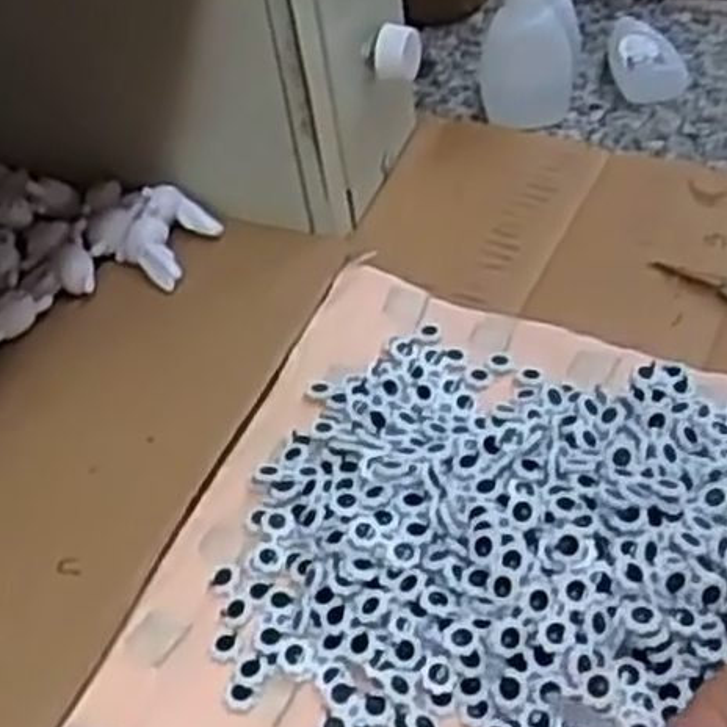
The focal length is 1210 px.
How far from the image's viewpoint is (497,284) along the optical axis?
528 millimetres

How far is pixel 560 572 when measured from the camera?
0.39 m

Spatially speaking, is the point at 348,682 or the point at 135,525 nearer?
the point at 348,682

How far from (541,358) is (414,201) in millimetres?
114

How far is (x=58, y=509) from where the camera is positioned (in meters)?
0.45

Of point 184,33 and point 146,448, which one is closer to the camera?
point 146,448

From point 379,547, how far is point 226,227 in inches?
7.59

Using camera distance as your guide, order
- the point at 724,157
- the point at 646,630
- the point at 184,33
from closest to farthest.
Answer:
the point at 646,630 → the point at 184,33 → the point at 724,157

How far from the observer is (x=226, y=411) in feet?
1.57

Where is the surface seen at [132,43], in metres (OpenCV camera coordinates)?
(-0.100, -0.138, 0.519)

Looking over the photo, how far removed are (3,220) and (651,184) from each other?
0.982 ft

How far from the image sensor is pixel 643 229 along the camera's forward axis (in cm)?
54.0

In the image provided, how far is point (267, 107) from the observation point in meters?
0.55

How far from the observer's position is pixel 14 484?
0.46 meters

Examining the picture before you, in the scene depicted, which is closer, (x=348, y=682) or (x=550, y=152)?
(x=348, y=682)

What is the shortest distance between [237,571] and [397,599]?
0.208ft

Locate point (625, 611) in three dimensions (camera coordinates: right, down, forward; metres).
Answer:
(0.082, 0.077, 0.381)

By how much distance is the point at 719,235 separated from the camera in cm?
53.2

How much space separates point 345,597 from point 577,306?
173 mm

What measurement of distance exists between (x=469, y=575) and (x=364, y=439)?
8.0cm

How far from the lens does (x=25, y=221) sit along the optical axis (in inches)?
21.73

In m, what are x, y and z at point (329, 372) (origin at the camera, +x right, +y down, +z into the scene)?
(-0.014, 0.003, 0.497)

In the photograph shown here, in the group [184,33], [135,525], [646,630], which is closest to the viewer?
[646,630]
